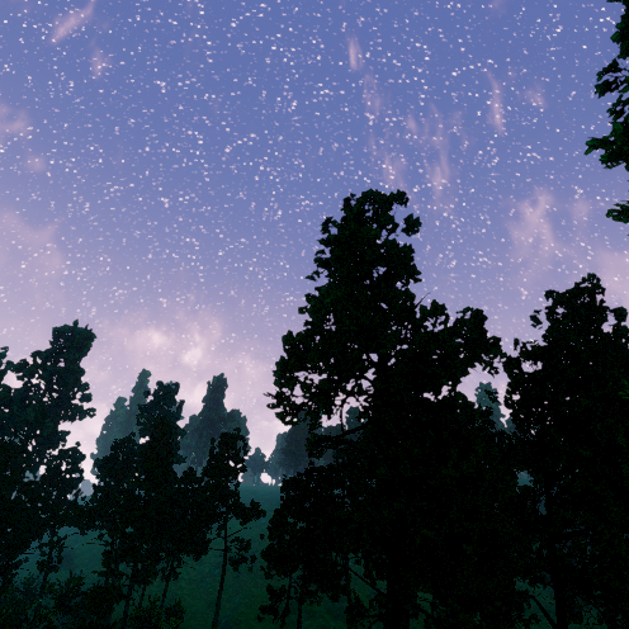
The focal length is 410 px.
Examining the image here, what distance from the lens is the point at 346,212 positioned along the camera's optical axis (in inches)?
1859

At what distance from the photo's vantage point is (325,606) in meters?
67.1

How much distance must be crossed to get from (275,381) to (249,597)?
58347mm

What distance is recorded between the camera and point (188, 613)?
66308 millimetres

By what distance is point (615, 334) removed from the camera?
40.6 meters

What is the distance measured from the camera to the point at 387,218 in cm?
4554

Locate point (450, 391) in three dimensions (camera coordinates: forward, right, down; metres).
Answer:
(28.11, 9.32, 5.27)

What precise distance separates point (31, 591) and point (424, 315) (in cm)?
8053

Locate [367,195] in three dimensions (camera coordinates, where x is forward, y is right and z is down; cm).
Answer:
(4703, 588, -1341)

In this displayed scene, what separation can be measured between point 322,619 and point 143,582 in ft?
95.1

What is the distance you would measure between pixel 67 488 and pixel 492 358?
7362cm

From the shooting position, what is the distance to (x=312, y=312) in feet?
98.6

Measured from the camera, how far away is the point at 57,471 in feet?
221

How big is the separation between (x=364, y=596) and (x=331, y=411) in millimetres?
51461

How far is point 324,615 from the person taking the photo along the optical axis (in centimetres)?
6463

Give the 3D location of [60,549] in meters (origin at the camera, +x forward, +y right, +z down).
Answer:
(59.75, -39.68, 36.63)

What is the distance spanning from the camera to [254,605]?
6758cm
